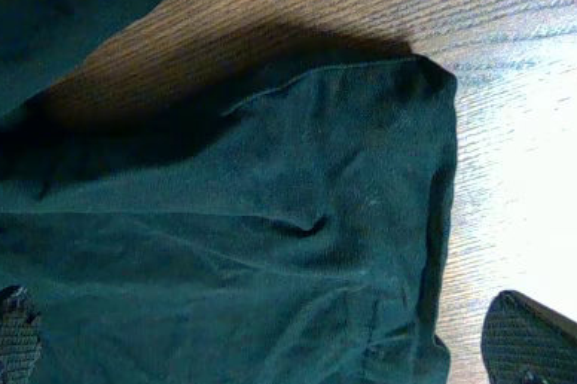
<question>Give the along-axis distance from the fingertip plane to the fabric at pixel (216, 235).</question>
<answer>4.2 inches</answer>
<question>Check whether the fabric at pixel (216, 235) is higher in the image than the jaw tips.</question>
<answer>Yes</answer>
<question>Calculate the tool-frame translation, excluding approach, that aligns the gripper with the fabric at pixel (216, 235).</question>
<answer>Left by 0.8 inches, then down by 2.3 inches</answer>
